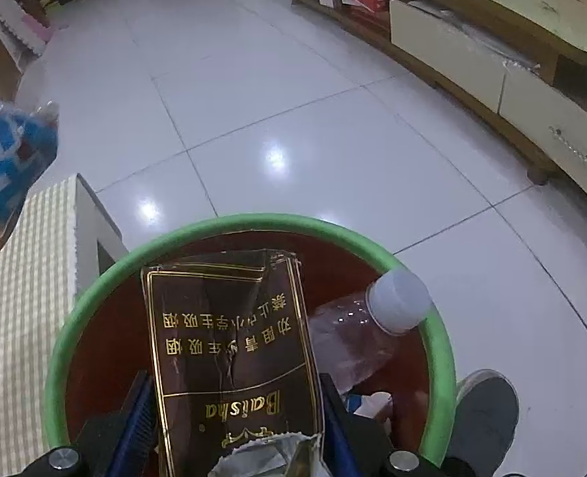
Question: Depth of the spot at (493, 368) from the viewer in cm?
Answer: It's about 63.5 centimeters away.

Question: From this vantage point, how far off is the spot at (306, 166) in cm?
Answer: I'd say 100.0 centimeters.

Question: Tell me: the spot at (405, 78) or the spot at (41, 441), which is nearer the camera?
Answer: The closer one is the spot at (41, 441).

